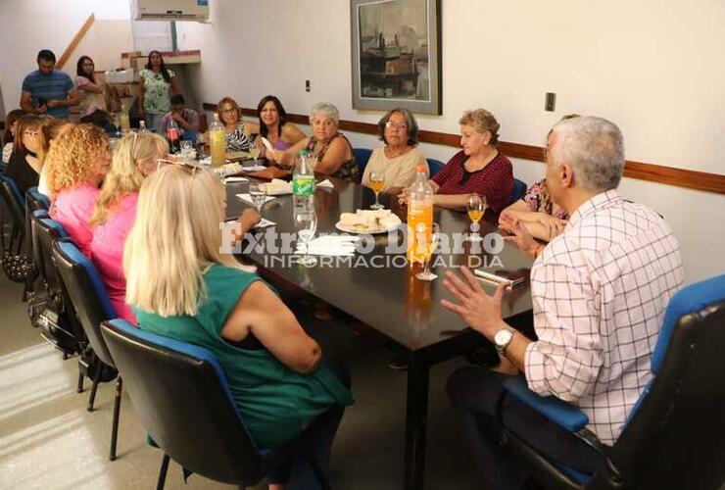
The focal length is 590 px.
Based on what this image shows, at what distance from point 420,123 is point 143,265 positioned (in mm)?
3166

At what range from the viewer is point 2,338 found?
3236 mm

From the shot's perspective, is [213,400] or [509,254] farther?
[509,254]

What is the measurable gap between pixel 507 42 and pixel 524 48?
0.14 metres

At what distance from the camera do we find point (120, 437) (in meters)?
2.33

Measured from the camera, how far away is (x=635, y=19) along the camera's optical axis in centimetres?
283

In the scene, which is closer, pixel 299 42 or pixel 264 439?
pixel 264 439

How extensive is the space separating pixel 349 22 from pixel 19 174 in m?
2.68

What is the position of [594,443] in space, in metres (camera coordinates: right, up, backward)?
(0.51, -0.44, -1.29)

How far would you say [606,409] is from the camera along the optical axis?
4.47 feet

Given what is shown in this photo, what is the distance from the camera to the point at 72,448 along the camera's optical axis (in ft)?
7.46

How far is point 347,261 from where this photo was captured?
1939mm

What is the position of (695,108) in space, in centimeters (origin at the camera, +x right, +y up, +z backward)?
(152, 62, -267)

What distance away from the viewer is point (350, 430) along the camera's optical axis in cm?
236

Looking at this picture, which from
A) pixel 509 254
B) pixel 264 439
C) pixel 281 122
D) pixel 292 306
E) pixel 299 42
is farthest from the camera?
pixel 299 42

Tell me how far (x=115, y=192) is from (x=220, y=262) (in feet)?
3.48

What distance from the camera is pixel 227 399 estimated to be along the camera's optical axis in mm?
1272

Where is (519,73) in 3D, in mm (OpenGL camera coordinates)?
(926, 1007, -3447)

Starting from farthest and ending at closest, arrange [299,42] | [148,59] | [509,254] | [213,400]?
1. [148,59]
2. [299,42]
3. [509,254]
4. [213,400]

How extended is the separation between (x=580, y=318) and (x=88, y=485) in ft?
5.83

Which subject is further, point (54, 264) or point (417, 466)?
point (54, 264)

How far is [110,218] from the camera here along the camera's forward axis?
7.20 ft

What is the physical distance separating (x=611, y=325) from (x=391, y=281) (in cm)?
66
